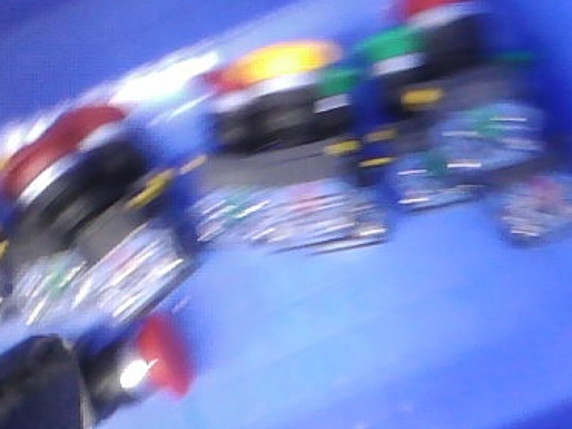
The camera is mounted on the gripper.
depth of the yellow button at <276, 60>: 0.298 m
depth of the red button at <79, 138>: 0.317 m
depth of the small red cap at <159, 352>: 0.302 m
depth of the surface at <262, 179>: 0.299 m
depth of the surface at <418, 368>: 0.316 m
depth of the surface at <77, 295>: 0.306 m
